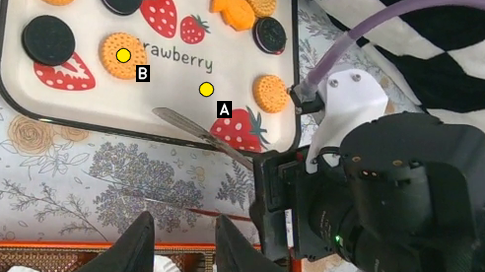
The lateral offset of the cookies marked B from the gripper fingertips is 68 mm left.
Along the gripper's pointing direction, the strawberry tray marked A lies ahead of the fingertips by 298 mm.
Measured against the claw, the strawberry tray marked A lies right.
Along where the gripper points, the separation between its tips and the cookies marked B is 282 mm.
